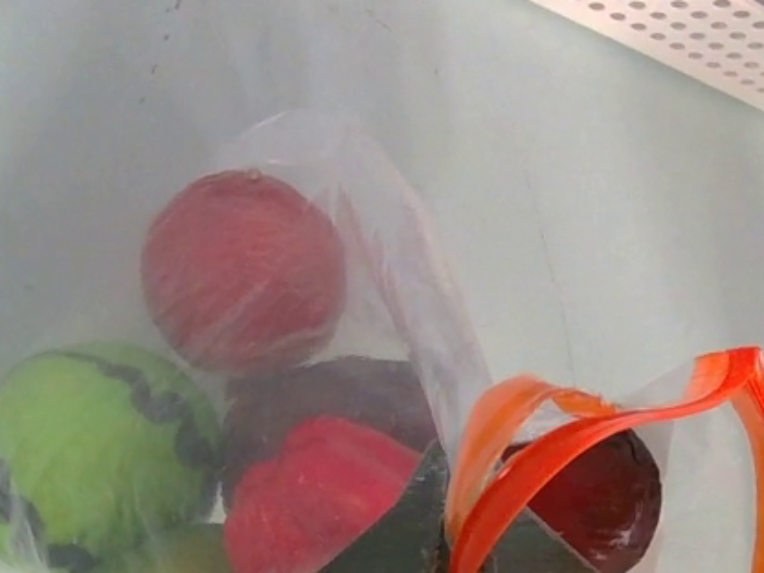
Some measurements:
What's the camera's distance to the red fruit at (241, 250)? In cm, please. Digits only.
31.7
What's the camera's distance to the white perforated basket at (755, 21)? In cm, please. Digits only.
40.4
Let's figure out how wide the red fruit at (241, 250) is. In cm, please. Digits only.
8.2
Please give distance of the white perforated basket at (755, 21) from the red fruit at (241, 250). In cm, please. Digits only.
28.5
